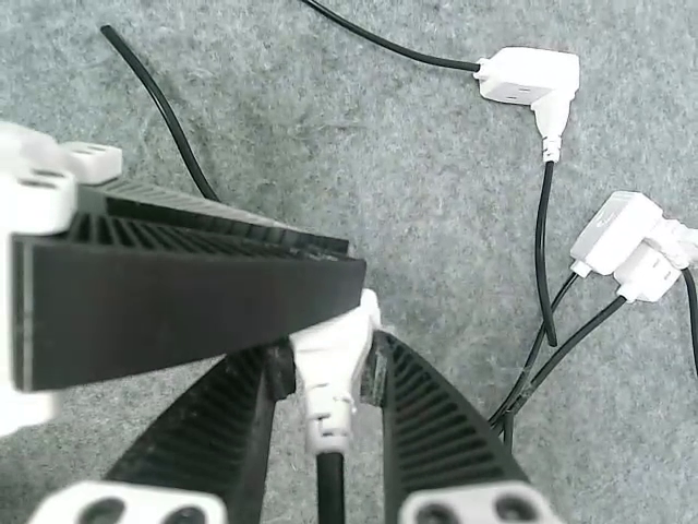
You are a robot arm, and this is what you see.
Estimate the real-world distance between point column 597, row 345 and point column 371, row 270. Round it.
The 3D distance between point column 597, row 345 and point column 371, row 270 comes to 16 cm.
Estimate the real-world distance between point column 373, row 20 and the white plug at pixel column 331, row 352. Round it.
The 3D distance between point column 373, row 20 and the white plug at pixel column 331, row 352 comes to 22 cm.
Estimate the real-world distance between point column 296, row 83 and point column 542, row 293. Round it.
The 3D distance between point column 296, row 83 and point column 542, row 293 comes to 19 cm.
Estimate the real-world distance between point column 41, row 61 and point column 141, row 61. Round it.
The 3D distance between point column 41, row 61 and point column 141, row 61 comes to 5 cm.
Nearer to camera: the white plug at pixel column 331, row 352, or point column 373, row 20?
The nearer to the camera, of the white plug at pixel column 331, row 352 and point column 373, row 20, is the white plug at pixel column 331, row 352.
